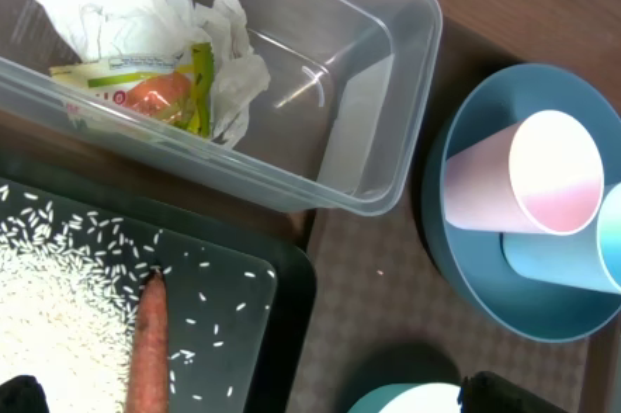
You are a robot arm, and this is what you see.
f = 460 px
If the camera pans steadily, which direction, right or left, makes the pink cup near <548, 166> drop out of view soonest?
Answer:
Left.
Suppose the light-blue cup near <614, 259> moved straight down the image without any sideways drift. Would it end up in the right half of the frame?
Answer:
Yes.
